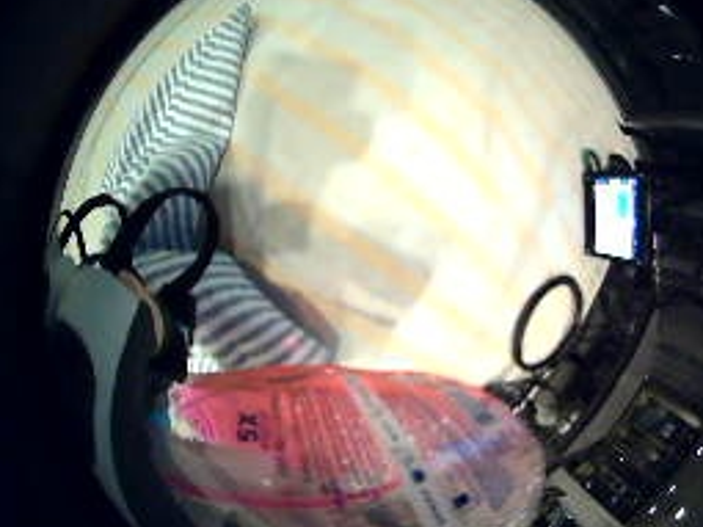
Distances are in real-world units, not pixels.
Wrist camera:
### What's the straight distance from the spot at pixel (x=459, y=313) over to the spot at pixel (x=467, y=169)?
14.2 cm

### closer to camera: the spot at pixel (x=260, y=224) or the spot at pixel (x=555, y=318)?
the spot at pixel (x=260, y=224)

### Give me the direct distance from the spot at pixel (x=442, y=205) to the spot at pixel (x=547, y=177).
14.3 cm

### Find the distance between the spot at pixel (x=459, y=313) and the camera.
20.8 cm

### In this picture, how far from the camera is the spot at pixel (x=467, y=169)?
17.6 cm

